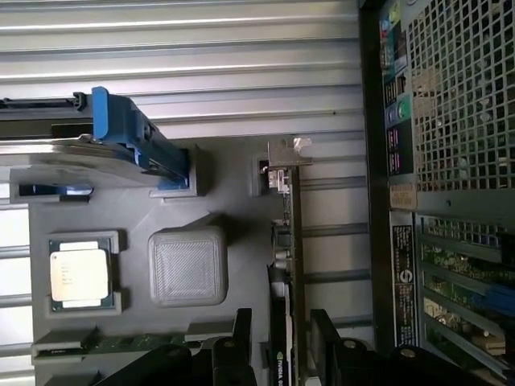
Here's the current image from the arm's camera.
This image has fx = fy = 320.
* **required jaw opening for the grey ribbed block located at x=187, y=265:** 28mm.
* **camera-to-square silver chip located at x=79, y=273 distance:** 230mm.
* **direct distance the square silver chip located at x=79, y=273–the grey ribbed block located at x=187, y=265:** 160mm.
* **sensor-to-grey ribbed block located at x=187, y=265 distance:** 114mm.
